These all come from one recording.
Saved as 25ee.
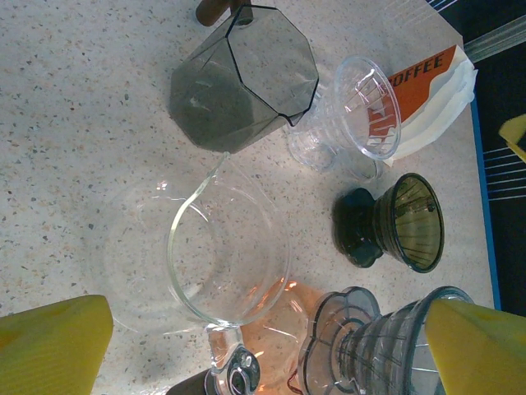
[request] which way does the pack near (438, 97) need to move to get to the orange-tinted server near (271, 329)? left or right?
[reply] left
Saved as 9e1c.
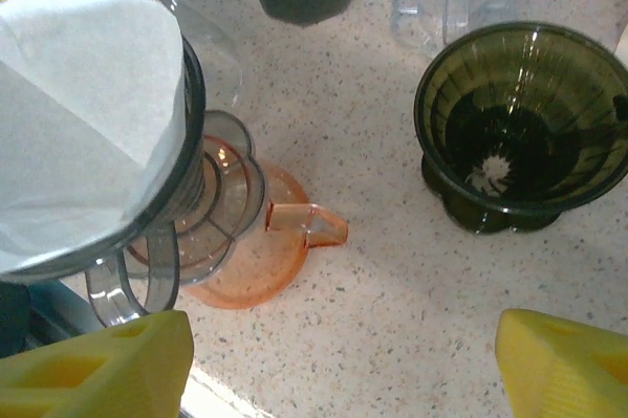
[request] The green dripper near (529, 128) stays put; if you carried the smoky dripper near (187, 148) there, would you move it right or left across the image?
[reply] right
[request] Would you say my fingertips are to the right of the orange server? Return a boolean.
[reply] True
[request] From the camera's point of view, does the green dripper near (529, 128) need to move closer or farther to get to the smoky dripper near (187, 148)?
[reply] closer
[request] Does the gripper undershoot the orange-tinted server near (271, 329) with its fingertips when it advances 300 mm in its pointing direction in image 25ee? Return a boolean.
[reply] False
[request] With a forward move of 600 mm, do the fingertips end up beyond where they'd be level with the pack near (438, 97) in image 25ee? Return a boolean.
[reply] True
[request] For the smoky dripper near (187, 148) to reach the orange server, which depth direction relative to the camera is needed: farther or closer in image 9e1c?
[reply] farther
